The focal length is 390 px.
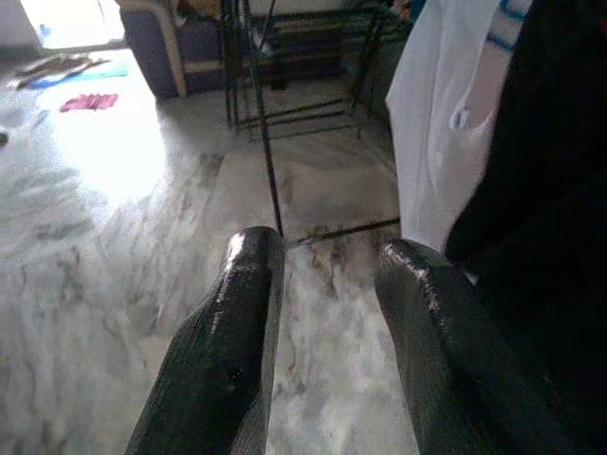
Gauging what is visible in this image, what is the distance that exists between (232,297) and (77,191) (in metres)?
1.53

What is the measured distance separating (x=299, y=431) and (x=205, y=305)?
0.81m

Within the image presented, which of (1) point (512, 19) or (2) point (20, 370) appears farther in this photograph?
(2) point (20, 370)

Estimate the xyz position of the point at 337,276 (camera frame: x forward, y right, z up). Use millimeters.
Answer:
(1075, 84, -141)

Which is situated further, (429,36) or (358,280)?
(358,280)

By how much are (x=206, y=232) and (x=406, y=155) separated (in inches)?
26.67

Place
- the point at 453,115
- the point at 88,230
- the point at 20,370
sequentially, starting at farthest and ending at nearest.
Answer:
the point at 88,230, the point at 20,370, the point at 453,115

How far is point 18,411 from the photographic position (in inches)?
31.95

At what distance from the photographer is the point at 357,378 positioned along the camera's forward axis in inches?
33.78

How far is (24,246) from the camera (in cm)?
116.0

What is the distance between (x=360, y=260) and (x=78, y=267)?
80.5 centimetres

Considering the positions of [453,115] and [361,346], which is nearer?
[453,115]

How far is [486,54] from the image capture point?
22.09 inches

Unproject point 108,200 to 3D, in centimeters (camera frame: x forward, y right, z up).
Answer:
(132.6, -67.9, 8.5)

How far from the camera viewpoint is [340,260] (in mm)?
1122

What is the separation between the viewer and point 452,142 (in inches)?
25.90

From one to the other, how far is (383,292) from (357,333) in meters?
0.89

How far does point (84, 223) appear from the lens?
123.8 cm

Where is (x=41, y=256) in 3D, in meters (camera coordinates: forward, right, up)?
(1.129, -0.776, -0.091)

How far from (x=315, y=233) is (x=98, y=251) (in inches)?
25.51

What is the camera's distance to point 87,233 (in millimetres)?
1203

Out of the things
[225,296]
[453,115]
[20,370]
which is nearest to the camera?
[225,296]

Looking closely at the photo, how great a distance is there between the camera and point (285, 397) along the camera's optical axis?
2.713ft
